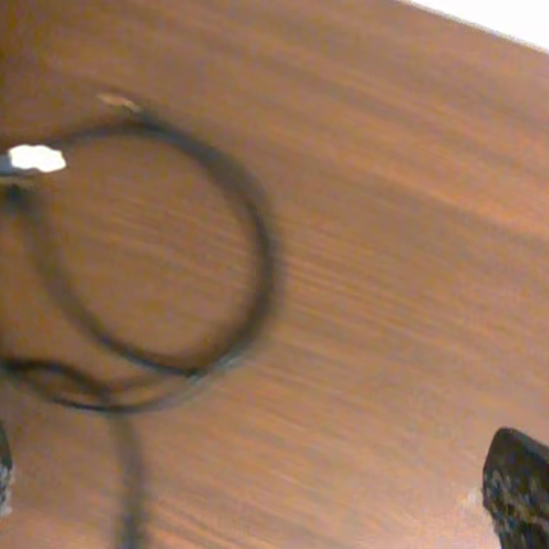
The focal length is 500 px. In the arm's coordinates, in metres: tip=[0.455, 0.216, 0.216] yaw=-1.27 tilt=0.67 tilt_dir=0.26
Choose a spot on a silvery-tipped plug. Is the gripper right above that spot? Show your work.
Silvery-tipped plug: pixel (38, 157)
Going straight down, the gripper lands at: (242, 401)
Gap right in the picture: about -0.144 m
Gap up in the picture: about 0.164 m
Picture right, in the arm's axes = (cos(yaw), sin(yaw)) = (cos(-1.27), sin(-1.27)) = (0.296, -0.955)
Picture up, in the arm's axes = (-sin(yaw), cos(yaw)) = (0.955, 0.296)
Move = gap right * picture right + gap up * picture up = -0.144 * (0.296, -0.955) + 0.164 * (0.955, 0.296) = (0.114, 0.186) m
Goal = tip + move = (0.455, 0.216) + (0.114, 0.186) = (0.569, 0.402) m
Length of the move = sqrt(0.114^2 + 0.186^2) = 0.218 m
Lined up (within 0.02 m)? 0.218 >= 0.02, so no
